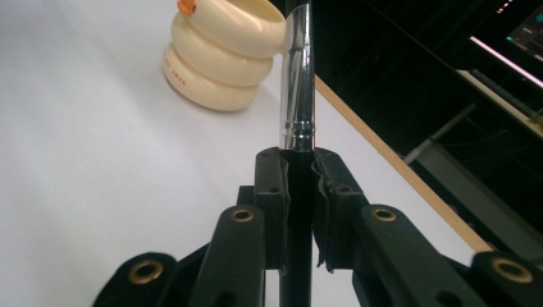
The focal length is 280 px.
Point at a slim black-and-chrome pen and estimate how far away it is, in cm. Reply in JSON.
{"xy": [296, 82], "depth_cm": 10.2}
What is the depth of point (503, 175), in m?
1.436
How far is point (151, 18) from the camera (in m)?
0.349
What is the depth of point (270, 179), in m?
0.084
